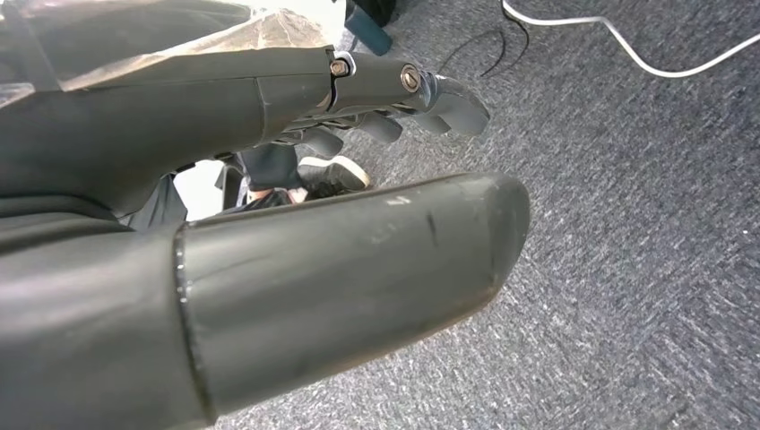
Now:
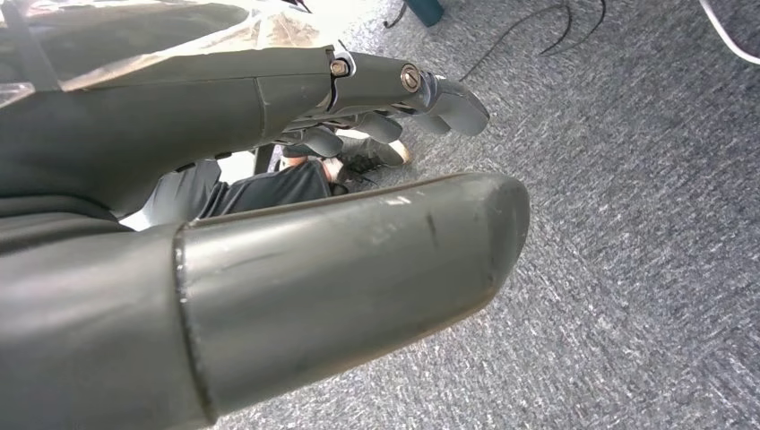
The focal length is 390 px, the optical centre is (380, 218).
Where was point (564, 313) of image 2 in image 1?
[522, 314]
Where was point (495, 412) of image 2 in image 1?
[469, 417]
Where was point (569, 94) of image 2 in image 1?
[509, 111]
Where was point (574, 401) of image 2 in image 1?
[538, 397]
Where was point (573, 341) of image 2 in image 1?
[532, 341]
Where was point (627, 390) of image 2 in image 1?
[583, 380]
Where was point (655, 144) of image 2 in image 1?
[586, 152]
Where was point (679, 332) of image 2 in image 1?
[622, 321]
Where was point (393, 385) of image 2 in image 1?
[374, 403]
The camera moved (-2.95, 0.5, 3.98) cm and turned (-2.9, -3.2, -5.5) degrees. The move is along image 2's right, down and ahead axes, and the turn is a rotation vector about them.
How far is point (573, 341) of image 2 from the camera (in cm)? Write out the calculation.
Match in image 1: (532, 341)
Lens distortion: small
With the camera's turn undone = (532, 341) rotated by (2.9, 3.2, 5.5) degrees = (543, 337)
Shift in x = 543 - 573 = -30 px
Pixels from centre = 543 - 380 = 163 px
Depth = (focal length · move right - pixels from centre · move ahead) / shift = (390 · (-2.95) - 163 · 3.98) / (-30) = (-1150.5 - 648.74) / (-30) = -1799.24 / (-30) = 60.0 cm
